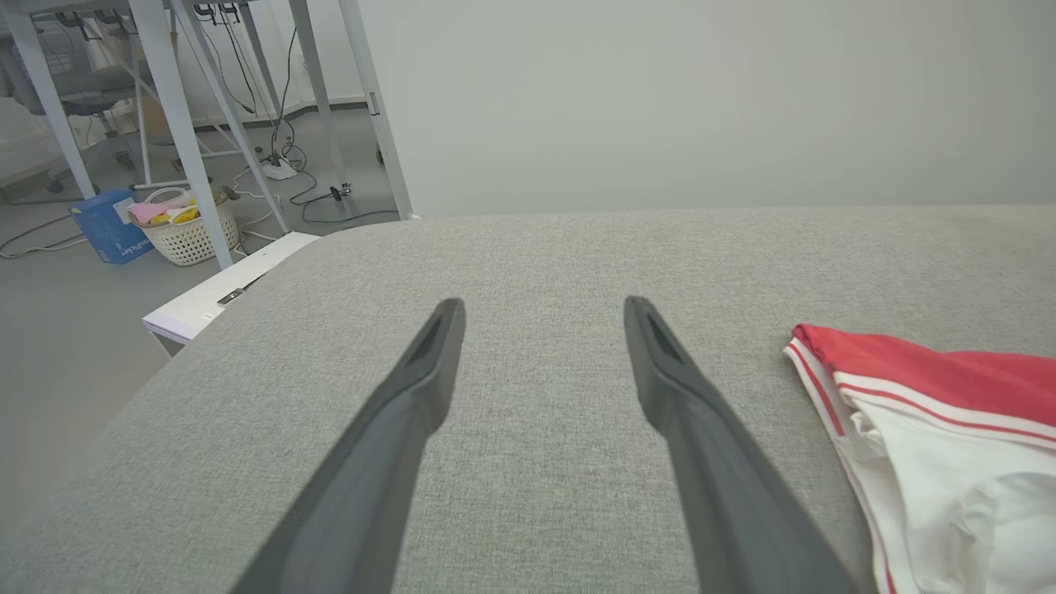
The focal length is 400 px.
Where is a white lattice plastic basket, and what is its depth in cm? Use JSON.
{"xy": [181, 240], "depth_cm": 116.8}
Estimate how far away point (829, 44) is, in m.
0.493
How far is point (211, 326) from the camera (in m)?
0.359
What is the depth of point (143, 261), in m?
1.308
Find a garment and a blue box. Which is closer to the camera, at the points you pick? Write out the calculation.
Garment: pixel (936, 417), depth ≈ 17.9 cm
Blue box: pixel (101, 215), depth ≈ 120.9 cm
Comparison: 17.9 < 120.9
Closer to the camera: garment
